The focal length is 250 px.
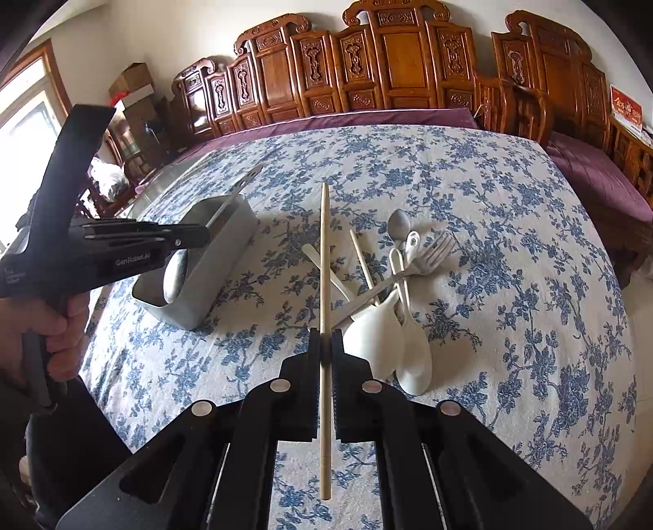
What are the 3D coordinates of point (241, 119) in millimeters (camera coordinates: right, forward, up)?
(-534, 1315, 995)

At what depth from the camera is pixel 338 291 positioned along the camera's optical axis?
264mm

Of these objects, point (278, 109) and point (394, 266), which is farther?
point (278, 109)

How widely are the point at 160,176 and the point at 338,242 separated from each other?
0.975 m

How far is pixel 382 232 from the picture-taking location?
30.4 centimetres

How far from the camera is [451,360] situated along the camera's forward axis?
0.188 metres

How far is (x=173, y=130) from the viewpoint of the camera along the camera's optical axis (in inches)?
58.46

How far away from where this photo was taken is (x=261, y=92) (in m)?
1.159

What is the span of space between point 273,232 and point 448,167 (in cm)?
31.5

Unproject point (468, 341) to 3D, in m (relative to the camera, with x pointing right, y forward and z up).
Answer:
(0.128, 0.193, -0.060)

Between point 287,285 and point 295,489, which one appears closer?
point 295,489

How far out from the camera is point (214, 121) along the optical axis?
1.386m

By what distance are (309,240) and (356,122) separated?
85.5 centimetres

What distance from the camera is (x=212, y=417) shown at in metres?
0.061

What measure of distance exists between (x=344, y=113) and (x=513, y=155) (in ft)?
3.187

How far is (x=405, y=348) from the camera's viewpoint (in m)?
0.183

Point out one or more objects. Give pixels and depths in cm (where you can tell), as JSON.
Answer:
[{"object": "small steel spoon", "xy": [399, 224], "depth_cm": 29.1}, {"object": "steel fork", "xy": [428, 257], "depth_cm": 26.1}, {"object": "single wooden chopstick", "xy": [324, 326]}]

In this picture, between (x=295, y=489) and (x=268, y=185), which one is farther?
(x=268, y=185)
